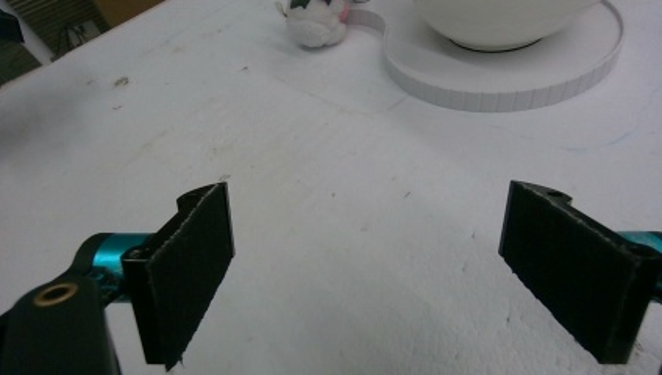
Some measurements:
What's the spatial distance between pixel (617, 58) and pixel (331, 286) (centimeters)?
24.1

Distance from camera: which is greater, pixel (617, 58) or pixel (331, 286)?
pixel (617, 58)

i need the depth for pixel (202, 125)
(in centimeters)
28.3

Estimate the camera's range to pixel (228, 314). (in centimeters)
17.0

